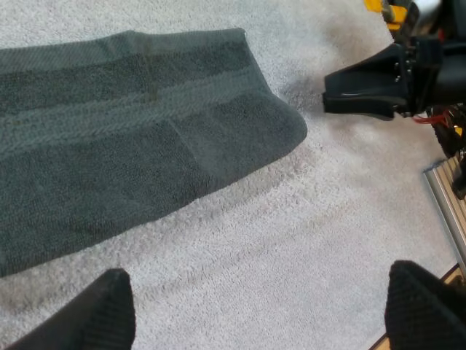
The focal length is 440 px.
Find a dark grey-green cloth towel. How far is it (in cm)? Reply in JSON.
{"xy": [127, 125], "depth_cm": 33.0}
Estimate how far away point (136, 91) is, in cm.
34.4
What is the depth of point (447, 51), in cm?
37.9
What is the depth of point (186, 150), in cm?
35.5
